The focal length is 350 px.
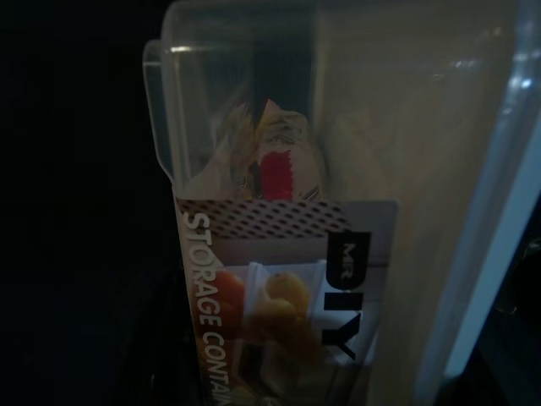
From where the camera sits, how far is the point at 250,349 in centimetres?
6.7

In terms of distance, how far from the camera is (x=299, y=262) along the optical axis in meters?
0.063

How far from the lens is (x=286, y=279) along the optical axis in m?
0.064

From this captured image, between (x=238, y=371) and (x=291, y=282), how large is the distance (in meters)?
0.022

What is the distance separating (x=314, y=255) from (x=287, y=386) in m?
0.028

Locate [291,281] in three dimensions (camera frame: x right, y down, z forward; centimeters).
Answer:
(0.3, 1.5, 6.4)

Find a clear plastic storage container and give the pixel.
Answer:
(321, 211)

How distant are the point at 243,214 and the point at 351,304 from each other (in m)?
0.027

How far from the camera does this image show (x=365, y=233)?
0.205 ft

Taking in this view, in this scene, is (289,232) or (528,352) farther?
(528,352)

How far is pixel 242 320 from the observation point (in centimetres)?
6.6

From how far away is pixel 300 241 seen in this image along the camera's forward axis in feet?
0.206

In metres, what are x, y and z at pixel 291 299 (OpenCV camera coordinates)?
(0.003, 0.018, 0.064)

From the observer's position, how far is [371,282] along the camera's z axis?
0.064 metres

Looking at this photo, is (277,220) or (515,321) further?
(515,321)

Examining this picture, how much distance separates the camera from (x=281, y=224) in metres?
0.062

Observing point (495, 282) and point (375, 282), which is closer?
point (375, 282)
